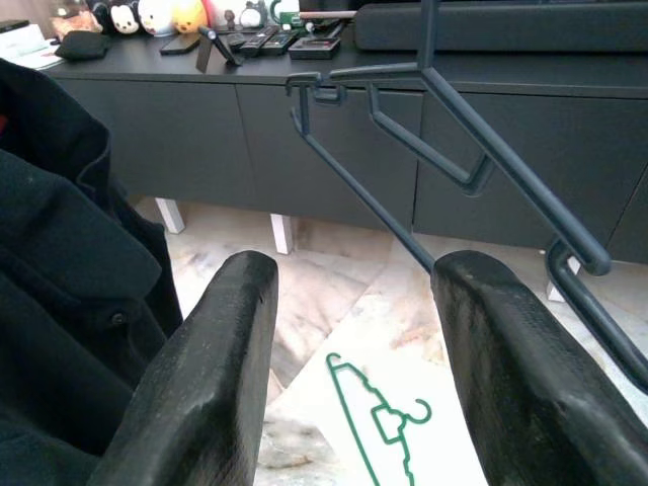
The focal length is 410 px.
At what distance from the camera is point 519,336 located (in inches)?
2.52

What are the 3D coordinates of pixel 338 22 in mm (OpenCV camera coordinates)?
(24, -496, 925)

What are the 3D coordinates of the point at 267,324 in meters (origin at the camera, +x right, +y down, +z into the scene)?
(-0.013, 0.017, 0.087)

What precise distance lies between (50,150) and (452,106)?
0.237 metres

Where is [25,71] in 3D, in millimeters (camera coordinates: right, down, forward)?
(-172, -98, 233)

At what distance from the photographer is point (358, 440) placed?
0.779 metres

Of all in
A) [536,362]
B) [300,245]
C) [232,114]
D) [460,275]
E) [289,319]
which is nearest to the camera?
[536,362]

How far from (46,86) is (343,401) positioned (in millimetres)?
756

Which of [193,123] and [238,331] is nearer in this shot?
[238,331]

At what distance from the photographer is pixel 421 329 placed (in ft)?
3.141

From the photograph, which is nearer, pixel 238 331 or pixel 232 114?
pixel 238 331

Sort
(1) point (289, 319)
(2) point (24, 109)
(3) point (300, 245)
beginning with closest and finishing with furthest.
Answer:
1. (2) point (24, 109)
2. (1) point (289, 319)
3. (3) point (300, 245)

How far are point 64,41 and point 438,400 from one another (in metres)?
1.180

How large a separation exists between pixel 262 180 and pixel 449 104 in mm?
813

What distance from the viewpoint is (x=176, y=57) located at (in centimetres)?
92.7

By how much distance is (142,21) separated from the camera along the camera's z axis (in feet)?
3.554

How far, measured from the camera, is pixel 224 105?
2.773ft

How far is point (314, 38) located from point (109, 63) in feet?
1.539

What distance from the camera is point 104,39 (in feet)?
3.373

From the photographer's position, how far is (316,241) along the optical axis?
1.219 m

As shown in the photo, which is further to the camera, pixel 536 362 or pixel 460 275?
pixel 460 275

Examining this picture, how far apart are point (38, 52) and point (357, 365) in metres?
1.107

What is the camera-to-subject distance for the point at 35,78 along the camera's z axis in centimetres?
23.8
